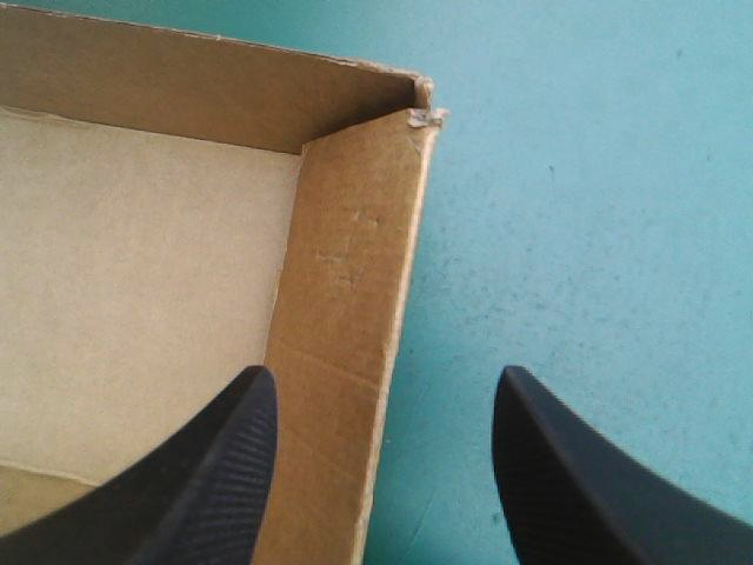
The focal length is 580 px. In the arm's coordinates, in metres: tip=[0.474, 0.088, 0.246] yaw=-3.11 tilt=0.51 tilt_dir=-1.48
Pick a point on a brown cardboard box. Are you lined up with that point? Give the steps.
Brown cardboard box: pixel (154, 272)
Spot straight below the gripper: (385, 370)
Gap right in the picture ≈ -0.111 m
Gap up in the picture ≈ 0.044 m
Picture right, in the arm's axes = (cos(yaw), sin(yaw)) = (cos(-3.11), sin(-3.11)) = (-1.000, -0.032)
Picture up, in the arm's axes = (-sin(yaw), cos(yaw)) = (0.032, -1.000)
Move = gap right × picture right + gap up × picture up = -0.111 × (-1.000, -0.032) + 0.044 × (0.032, -1.000) = (0.112, -0.040) m
Target = tip + move = (0.474, 0.088) + (0.112, -0.040) = (0.586, 0.048) m
Distance to move = √(0.112² + (-0.040)²) = 0.119 m
Lined up (within 0.02 m)? 0.119 ≥ 0.02, so no
